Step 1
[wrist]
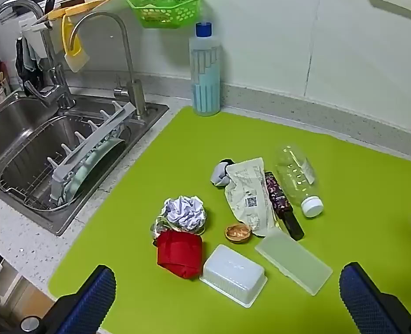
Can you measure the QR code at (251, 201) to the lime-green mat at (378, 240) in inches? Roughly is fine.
9 in
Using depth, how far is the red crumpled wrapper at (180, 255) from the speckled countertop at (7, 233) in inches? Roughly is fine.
14 in
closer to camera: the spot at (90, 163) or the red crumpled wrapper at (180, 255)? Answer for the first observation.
The red crumpled wrapper at (180, 255)
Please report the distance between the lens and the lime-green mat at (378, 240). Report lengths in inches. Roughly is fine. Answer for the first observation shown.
14 in
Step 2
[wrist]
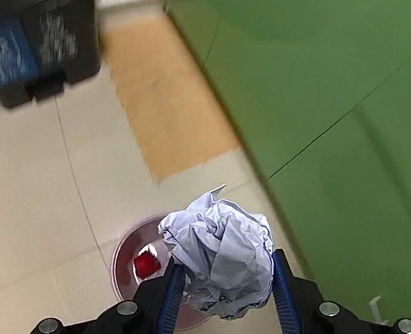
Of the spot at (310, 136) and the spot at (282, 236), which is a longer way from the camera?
The spot at (282, 236)
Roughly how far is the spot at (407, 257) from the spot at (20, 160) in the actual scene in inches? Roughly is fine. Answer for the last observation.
37 in
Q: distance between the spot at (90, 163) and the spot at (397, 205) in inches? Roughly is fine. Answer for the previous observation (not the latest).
22 in
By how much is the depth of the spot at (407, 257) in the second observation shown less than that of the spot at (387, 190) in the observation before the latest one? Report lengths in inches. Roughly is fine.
4 in
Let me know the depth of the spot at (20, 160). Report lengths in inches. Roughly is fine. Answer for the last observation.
25 in
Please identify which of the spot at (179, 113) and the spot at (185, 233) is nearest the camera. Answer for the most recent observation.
The spot at (185, 233)
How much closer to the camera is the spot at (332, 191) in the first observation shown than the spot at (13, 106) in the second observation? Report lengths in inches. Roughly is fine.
10 in
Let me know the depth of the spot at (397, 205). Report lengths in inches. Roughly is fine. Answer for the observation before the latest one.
16 in
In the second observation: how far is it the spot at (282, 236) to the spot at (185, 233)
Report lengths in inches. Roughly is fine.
26 in
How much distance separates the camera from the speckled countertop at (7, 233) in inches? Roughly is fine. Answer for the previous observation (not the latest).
16 in
